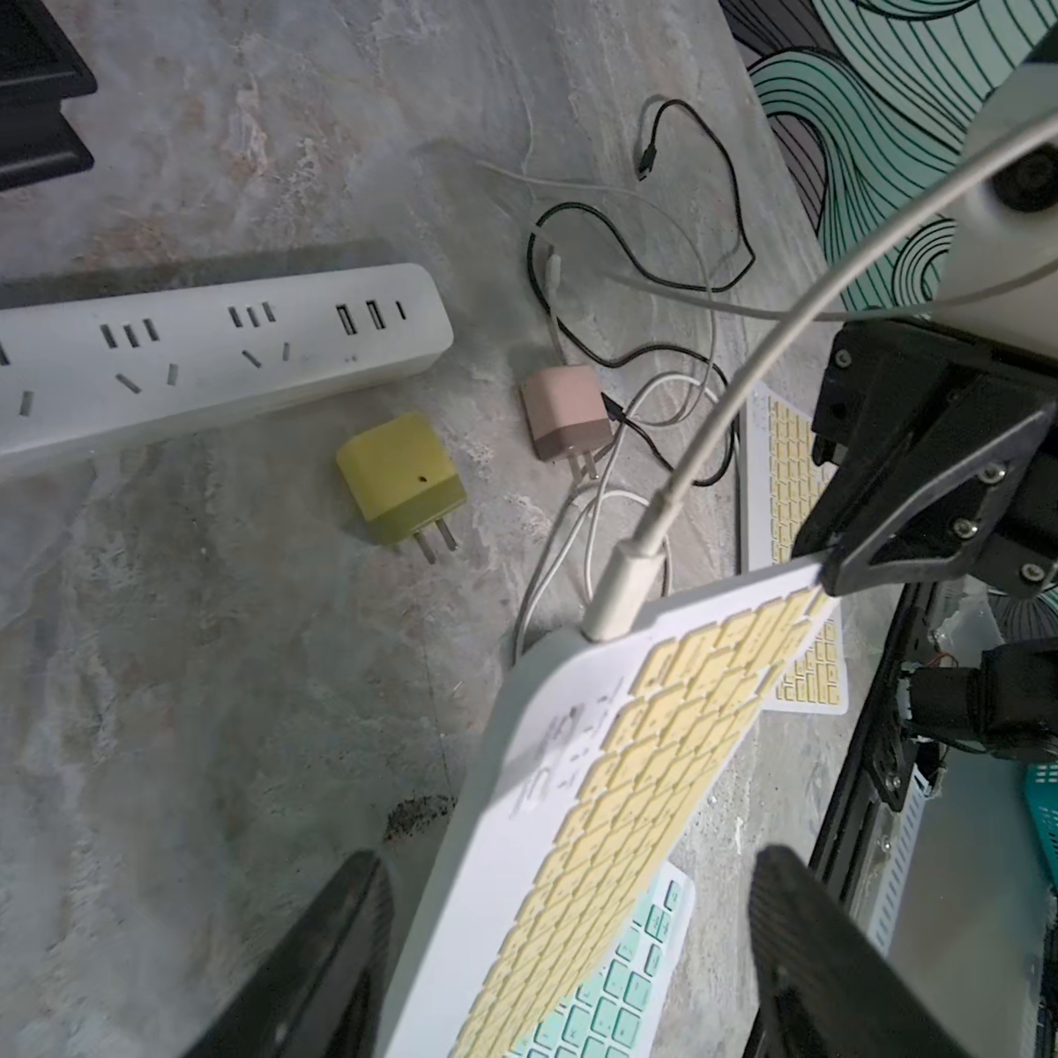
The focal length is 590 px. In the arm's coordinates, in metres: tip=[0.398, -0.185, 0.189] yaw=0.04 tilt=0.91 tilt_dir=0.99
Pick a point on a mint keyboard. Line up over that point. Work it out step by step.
Mint keyboard: at (600, 1023)
Spot straight below the gripper: (474, 836)
Error right in the picture ≈ 0.165 m
Error up in the picture ≈ -0.134 m
Picture right, in the arm's axes = (cos(yaw), sin(yaw)) = (cos(0.04), sin(0.04)) = (0.999, 0.040)
Picture up, in the arm's axes = (-sin(yaw), cos(yaw)) = (-0.040, 0.999)
Move = error right × picture right + error up × picture up = 0.165 × (0.999, 0.040) + (-0.134) × (-0.040, 0.999) = (0.170, -0.127) m
Target = tip + move = (0.398, -0.185) + (0.170, -0.127) = (0.568, -0.312) m
Length of the move = √(0.170² + (-0.127)²) = 0.212 m
Already lined up (within 0.02 m)? 0.212 ≥ 0.02, so no
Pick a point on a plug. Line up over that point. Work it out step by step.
Plug: at (395, 465)
Spot straight below the gripper: (474, 836)
Error right in the picture ≈ 0.025 m (measured in the arm's xy plane; from this camera angle, the point appears left of the landing spot)
Error up in the picture ≈ 0.115 m
Picture right, in the arm's axes = (cos(yaw), sin(yaw)) = (cos(0.04), sin(0.04)) = (0.999, 0.040)
Picture up, in the arm's axes = (-sin(yaw), cos(yaw)) = (-0.040, 0.999)
Move = error right × picture right + error up × picture up = 0.025 × (0.999, 0.040) + 0.115 × (-0.040, 0.999) = (0.020, 0.116) m
Target = tip + move = (0.398, -0.185) + (0.020, 0.116) = (0.418, -0.069) m
Length of the move = √(0.020² + 0.116²) = 0.118 m
Already lined up (within 0.02 m)? 0.118 ≥ 0.02, so no
